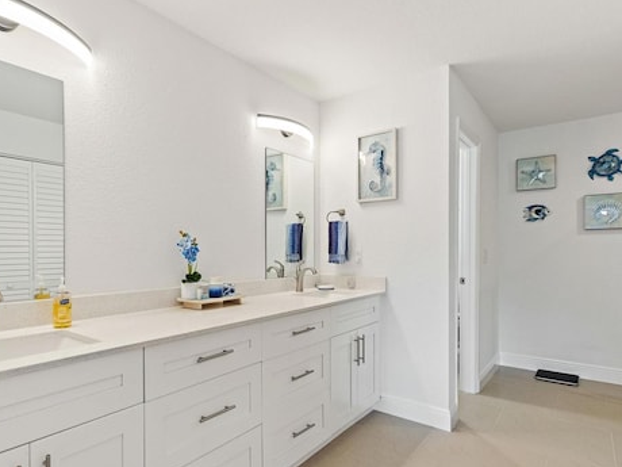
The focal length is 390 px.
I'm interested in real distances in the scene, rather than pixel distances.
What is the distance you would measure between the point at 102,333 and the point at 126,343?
232mm

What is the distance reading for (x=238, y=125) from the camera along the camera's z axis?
2516 mm

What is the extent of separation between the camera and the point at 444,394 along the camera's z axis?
2682mm

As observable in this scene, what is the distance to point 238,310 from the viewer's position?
1.94 m

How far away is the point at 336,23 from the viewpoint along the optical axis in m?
2.18

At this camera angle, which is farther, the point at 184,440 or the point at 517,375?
the point at 517,375

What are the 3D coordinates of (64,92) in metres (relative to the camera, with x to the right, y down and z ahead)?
(-1.07, -0.61, 1.60)

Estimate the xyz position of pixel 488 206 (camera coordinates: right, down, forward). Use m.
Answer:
(1.70, -0.25, 4.02)

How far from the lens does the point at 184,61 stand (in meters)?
2.15

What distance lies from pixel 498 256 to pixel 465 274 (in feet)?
3.44

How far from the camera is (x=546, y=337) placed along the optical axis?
13.5ft

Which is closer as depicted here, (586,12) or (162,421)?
(162,421)

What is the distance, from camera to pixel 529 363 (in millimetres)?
4159

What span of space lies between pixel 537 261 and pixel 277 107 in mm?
3053

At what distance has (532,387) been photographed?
141 inches

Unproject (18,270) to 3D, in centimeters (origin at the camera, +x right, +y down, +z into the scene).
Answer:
(-116, 14, 141)

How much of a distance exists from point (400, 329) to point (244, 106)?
1.90 metres

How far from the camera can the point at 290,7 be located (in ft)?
6.59

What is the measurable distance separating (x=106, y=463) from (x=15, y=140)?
4.15 feet

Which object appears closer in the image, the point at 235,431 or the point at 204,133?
the point at 235,431

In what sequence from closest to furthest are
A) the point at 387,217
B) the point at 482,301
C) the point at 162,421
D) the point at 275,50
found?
the point at 162,421
the point at 275,50
the point at 387,217
the point at 482,301

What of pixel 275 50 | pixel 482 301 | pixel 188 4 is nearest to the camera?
pixel 188 4

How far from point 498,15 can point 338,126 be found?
51.5 inches
